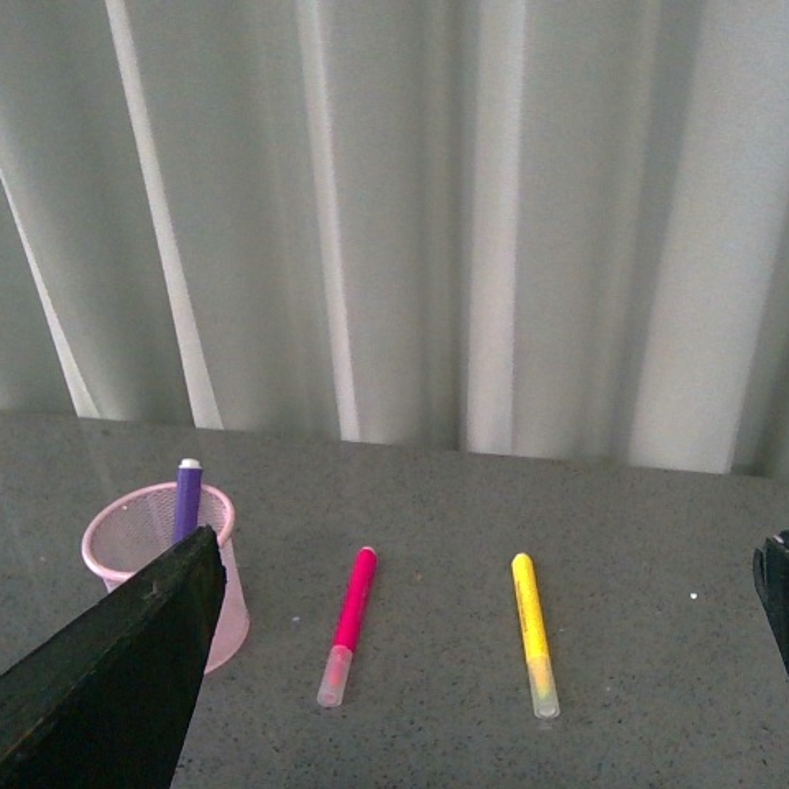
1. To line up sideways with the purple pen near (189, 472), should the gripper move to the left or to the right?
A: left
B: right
A
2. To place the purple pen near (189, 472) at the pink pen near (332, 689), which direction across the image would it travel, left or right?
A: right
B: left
A
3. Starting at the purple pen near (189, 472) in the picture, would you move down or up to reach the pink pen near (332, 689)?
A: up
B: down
B
